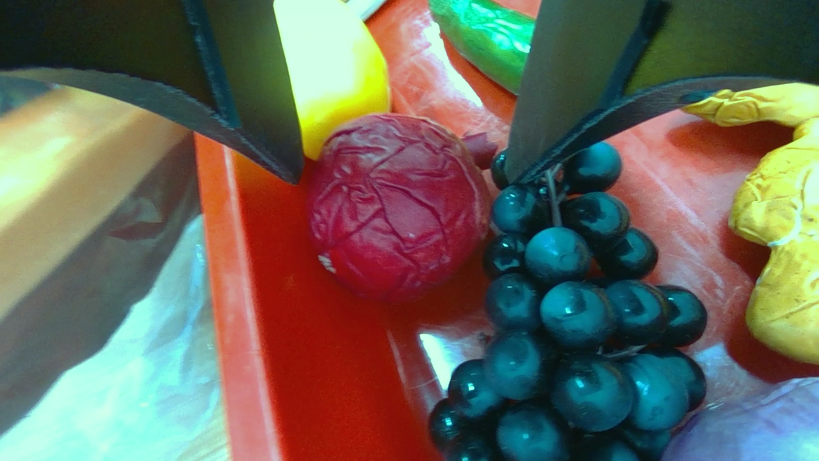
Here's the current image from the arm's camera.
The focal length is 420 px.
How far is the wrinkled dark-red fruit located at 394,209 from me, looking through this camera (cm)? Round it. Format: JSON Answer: {"estimate_cm": 12}
